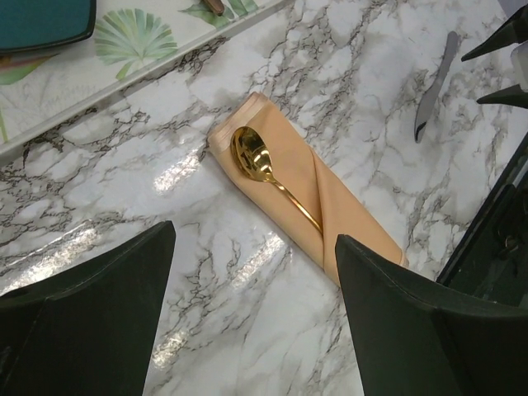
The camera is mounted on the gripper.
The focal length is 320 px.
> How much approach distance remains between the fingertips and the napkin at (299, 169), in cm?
15.1
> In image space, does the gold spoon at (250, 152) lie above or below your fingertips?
Above.
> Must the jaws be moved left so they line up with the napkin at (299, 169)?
No.
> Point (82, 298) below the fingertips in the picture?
Yes.
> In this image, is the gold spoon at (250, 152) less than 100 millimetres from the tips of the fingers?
No.
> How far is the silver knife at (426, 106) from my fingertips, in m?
0.410
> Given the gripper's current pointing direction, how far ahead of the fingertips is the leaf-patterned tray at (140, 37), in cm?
21.1
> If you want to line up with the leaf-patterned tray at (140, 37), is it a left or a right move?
left
